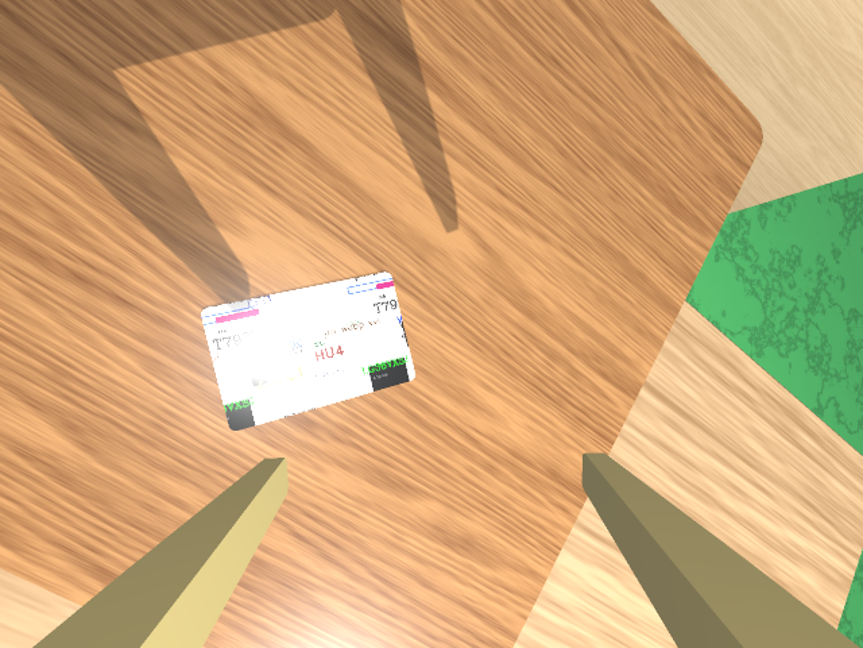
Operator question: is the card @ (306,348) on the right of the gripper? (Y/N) N
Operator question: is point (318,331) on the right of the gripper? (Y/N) N
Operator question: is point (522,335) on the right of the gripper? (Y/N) Y
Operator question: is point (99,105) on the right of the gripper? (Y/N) N
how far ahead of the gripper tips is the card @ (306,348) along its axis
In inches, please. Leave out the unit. 2.7
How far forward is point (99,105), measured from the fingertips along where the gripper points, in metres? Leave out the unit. 0.063
